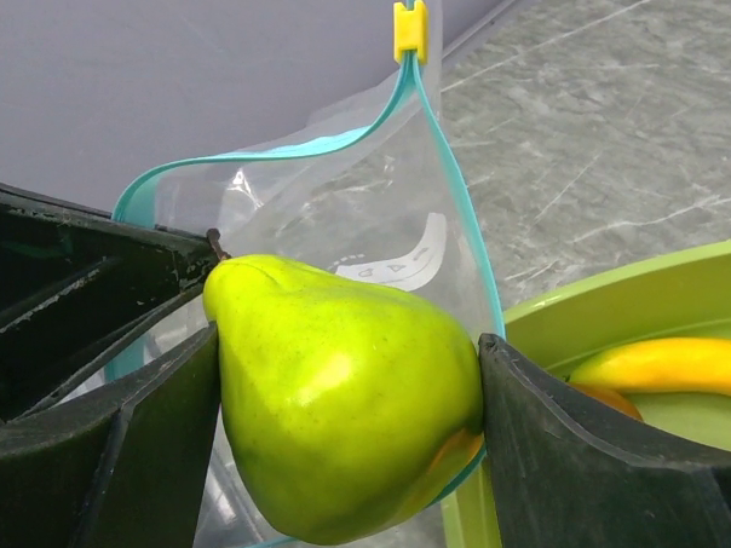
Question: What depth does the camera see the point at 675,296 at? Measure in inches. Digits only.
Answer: 11.8

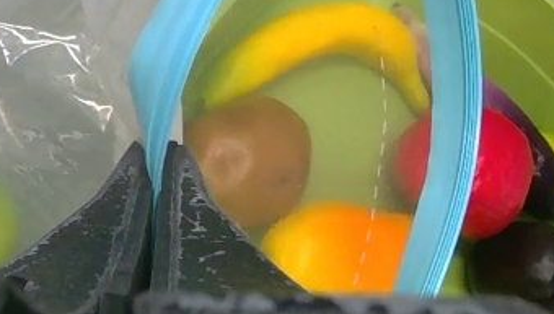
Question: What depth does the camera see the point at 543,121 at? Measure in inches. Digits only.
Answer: 19.8

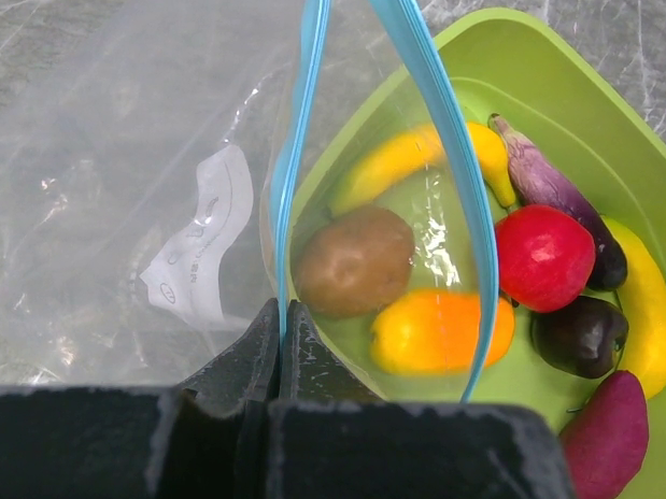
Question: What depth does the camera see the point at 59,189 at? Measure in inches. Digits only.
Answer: 11.8

